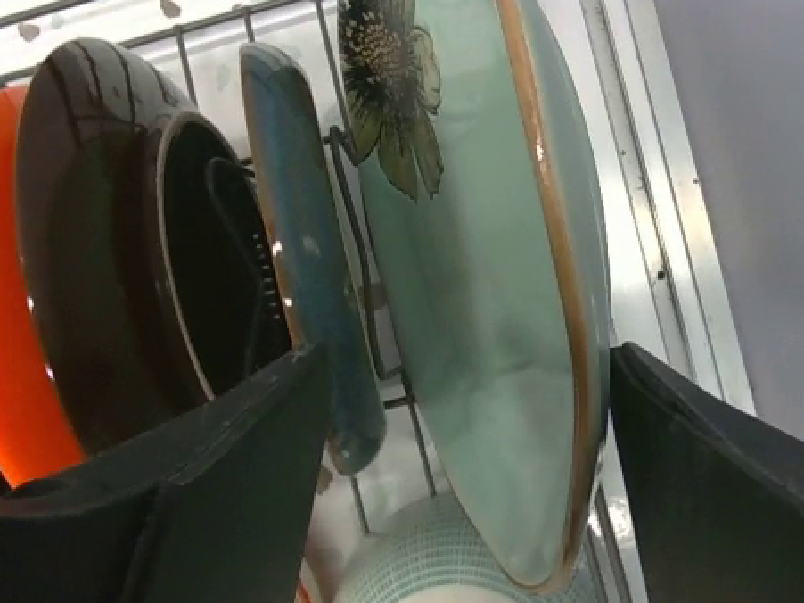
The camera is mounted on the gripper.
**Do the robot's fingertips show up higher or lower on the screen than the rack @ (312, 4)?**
In the image, the robot's fingertips appear lower than the rack @ (312, 4).

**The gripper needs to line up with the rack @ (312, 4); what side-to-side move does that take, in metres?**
Should be 0.07 m left.

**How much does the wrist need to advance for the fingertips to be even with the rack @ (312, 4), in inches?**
8 in or so.

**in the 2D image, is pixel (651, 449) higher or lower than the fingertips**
Pixel (651, 449) is lower in the 2D image.

